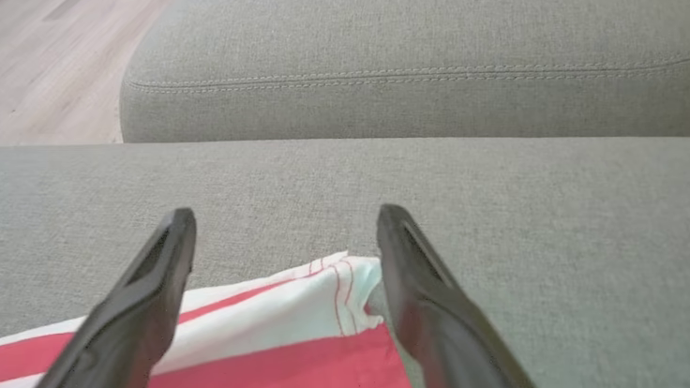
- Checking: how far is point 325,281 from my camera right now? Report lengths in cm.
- about 16.1 centimeters
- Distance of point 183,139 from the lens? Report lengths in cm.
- about 42.3 centimeters
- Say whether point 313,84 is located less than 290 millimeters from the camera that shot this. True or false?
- false
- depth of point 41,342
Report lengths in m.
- about 0.168 meters
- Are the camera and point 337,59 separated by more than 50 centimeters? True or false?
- false
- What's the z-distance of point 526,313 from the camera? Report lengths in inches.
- about 7.1 inches
